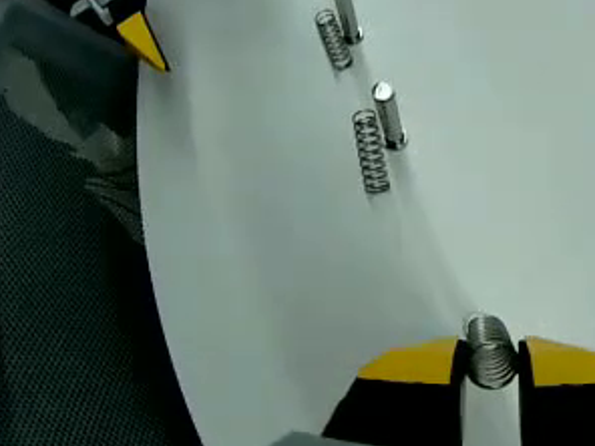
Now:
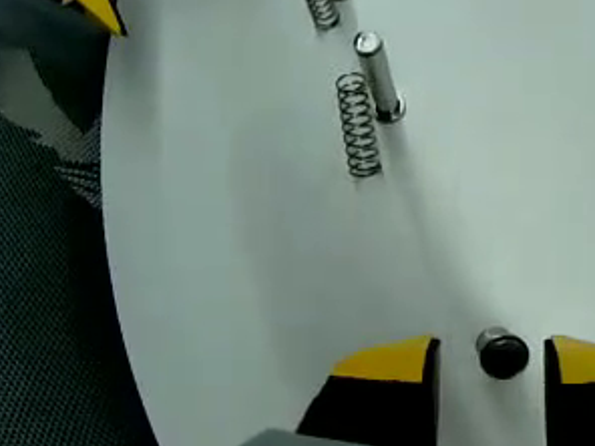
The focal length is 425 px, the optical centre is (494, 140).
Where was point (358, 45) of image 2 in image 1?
[375, 93]
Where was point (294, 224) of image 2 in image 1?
[318, 231]
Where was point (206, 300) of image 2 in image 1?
[240, 294]
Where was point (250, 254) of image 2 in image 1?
[280, 256]
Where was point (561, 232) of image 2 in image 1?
[534, 239]
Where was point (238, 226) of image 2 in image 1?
[269, 232]
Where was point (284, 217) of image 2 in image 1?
[309, 226]
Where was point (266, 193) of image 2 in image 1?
[294, 206]
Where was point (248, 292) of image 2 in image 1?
[278, 287]
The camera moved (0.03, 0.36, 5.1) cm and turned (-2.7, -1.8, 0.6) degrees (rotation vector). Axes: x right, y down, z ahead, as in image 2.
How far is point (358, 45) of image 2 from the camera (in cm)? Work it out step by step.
Same point in image 1: (375, 93)
Lens distortion: too large to triangulate
Depth by eye ≈ 15.8 cm
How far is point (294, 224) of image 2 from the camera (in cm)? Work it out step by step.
Same point in image 1: (318, 231)
Lens distortion: too large to triangulate
Depth by eye ≈ 18.3 cm
